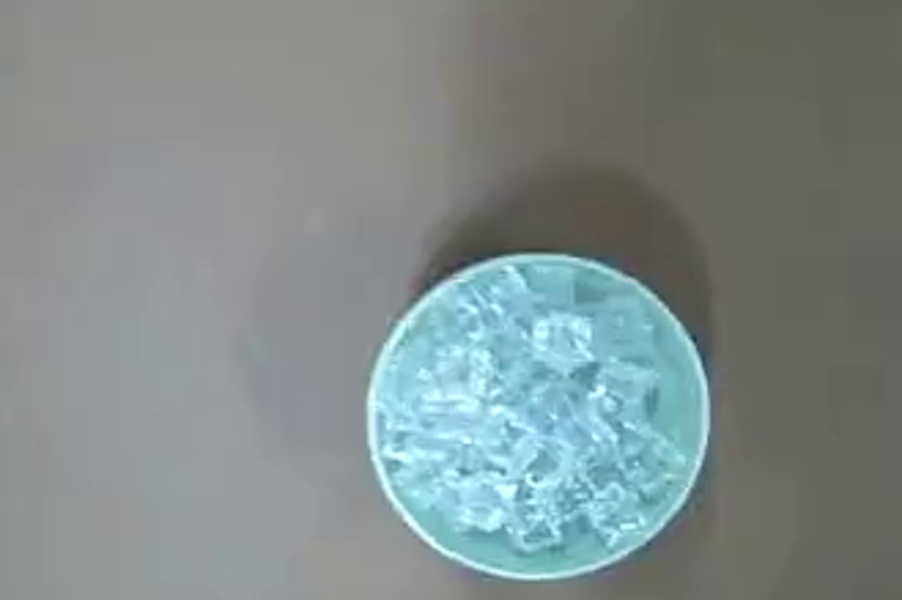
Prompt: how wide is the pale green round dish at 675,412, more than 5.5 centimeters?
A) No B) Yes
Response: B) Yes

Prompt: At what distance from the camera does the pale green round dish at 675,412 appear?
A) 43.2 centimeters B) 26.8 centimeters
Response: A) 43.2 centimeters

